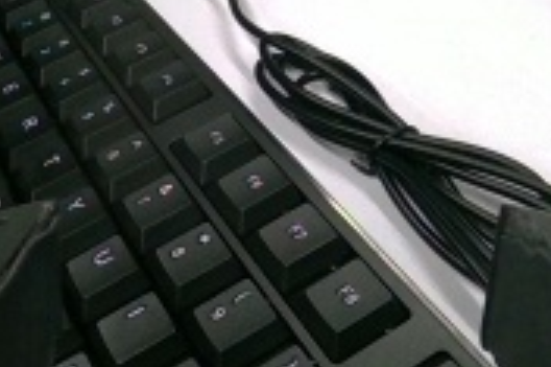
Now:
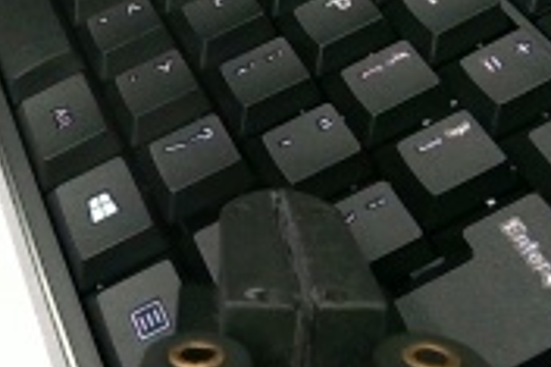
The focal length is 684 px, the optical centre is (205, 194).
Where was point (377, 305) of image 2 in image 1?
on the gripper
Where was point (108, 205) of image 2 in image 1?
out of view
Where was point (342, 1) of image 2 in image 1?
out of view
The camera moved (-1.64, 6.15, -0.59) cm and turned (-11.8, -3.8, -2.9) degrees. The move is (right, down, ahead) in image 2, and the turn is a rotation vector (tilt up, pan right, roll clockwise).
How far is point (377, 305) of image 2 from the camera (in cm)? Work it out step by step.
Same point in image 1: it moves with the camera, so can't triangulate
Depth ≈ 7.1 cm
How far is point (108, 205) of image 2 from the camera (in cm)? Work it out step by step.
Same point in image 1: out of view, so can't triangulate
Depth ≈ 12.5 cm
